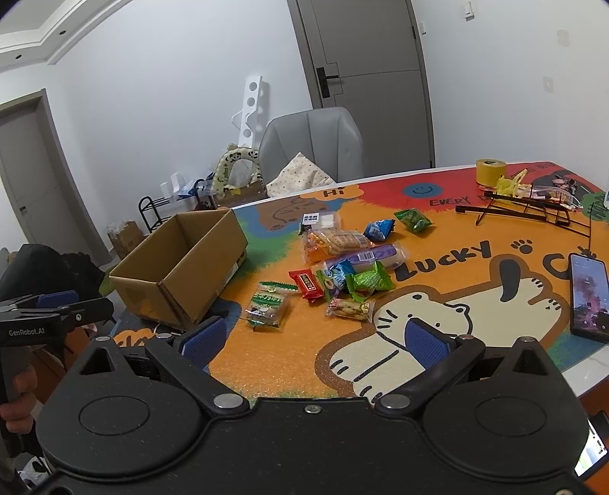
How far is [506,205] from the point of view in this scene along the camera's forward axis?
0.482 meters

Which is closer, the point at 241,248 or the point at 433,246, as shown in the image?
the point at 433,246

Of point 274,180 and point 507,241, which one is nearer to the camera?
point 507,241

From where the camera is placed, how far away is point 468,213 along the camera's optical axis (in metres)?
0.492

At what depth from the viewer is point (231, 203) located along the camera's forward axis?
1933 mm

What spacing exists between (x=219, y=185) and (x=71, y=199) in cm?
175.1

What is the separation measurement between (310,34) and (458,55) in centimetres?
102.5

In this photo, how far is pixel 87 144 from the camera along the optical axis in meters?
1.962

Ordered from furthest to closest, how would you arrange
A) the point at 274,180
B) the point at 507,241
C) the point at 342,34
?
the point at 342,34 → the point at 274,180 → the point at 507,241

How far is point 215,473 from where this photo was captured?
0.117 feet

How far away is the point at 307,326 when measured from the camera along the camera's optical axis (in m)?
0.357

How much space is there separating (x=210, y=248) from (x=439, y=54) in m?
1.804

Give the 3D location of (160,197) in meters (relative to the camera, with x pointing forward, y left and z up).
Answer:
(2.287, 1.373, 0.494)

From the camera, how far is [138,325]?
416 mm

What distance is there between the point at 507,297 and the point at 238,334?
36.5cm

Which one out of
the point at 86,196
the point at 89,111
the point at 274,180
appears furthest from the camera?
the point at 86,196

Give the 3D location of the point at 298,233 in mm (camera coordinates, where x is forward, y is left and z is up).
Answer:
(563, 27, 36)

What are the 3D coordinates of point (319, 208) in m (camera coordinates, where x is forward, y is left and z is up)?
(0.639, -0.017, 0.097)

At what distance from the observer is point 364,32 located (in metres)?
1.544

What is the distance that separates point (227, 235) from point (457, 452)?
0.466m

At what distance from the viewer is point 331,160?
3.989ft

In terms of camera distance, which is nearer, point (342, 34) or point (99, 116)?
point (342, 34)

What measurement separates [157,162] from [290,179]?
1.599m
